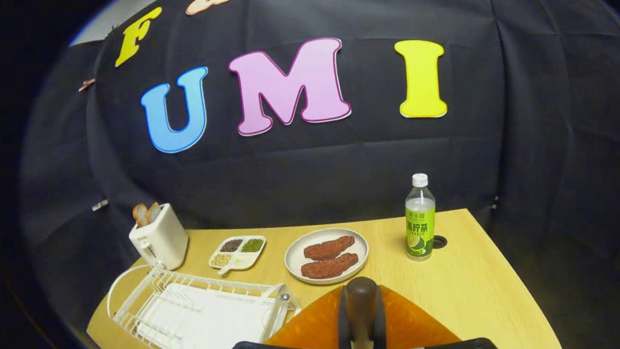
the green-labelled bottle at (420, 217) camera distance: 39cm
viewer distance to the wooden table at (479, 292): 28cm
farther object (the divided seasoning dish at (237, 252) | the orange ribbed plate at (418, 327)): the divided seasoning dish
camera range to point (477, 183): 68cm
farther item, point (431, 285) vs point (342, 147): point (342, 147)
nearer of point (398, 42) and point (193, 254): point (398, 42)
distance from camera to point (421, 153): 66cm
